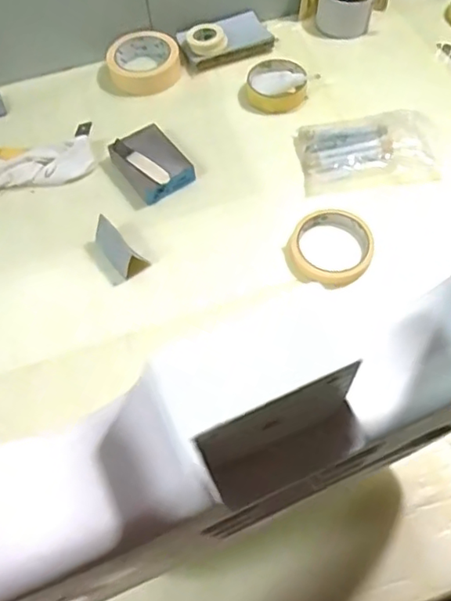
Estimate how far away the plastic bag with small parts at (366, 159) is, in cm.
71.5
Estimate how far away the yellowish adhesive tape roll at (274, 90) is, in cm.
78.3
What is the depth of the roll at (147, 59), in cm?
81.4
